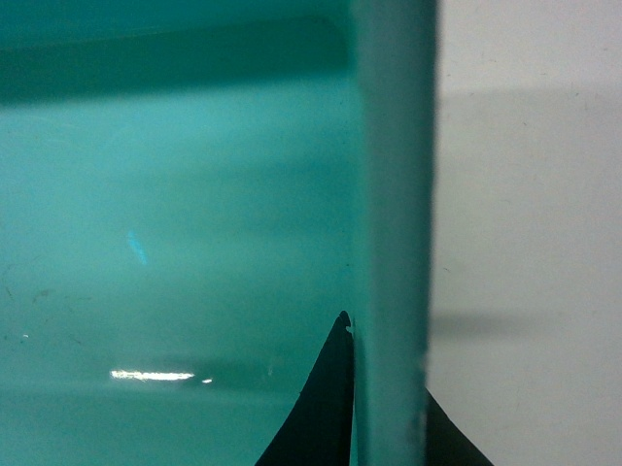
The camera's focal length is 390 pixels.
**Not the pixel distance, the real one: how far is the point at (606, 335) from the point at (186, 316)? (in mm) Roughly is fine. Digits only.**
184

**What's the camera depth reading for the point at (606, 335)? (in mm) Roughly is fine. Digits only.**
172

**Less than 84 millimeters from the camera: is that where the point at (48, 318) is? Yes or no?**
no

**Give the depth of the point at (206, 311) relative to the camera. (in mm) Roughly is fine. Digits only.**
158

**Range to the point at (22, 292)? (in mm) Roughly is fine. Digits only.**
171

